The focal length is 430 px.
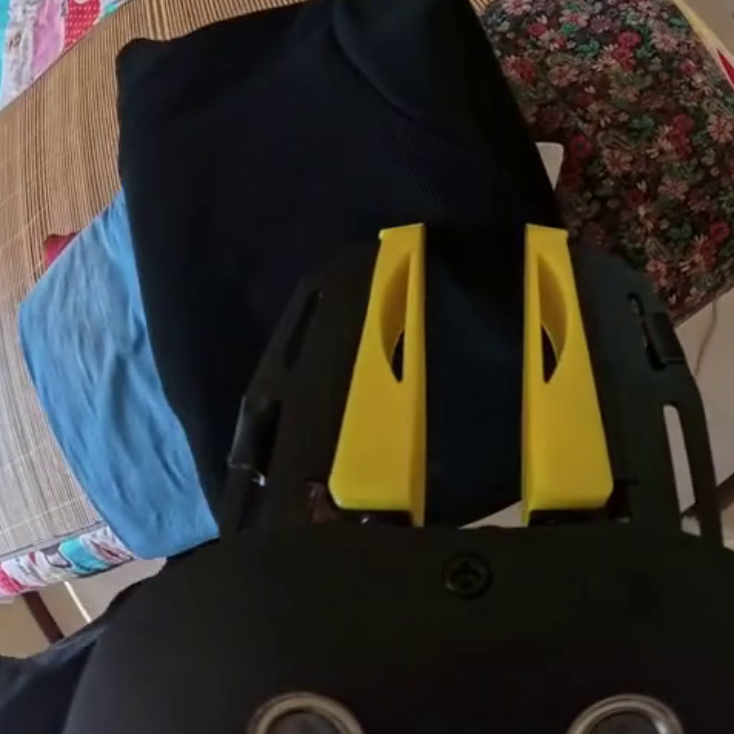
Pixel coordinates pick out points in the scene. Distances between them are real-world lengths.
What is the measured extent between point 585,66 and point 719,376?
0.990m

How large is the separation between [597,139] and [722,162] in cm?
15.9

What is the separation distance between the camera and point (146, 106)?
0.860 ft

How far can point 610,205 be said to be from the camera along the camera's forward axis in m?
0.395

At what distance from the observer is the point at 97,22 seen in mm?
703

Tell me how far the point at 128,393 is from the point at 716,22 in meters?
1.927

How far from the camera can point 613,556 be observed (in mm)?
50

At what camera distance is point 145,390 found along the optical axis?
1.297ft

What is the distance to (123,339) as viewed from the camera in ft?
1.322

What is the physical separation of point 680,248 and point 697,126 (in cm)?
15.2

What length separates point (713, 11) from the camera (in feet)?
2.718

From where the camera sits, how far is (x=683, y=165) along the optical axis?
1.171 feet

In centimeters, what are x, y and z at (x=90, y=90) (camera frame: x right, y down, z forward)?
(-62.4, -51.6, 70.1)

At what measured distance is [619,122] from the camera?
376mm

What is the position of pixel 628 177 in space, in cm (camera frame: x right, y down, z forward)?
(28.7, -19.8, 38.2)

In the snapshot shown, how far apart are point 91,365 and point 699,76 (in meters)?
0.769

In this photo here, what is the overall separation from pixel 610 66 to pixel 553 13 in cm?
11.9

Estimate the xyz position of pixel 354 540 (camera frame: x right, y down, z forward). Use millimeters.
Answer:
(-2, 24, 59)
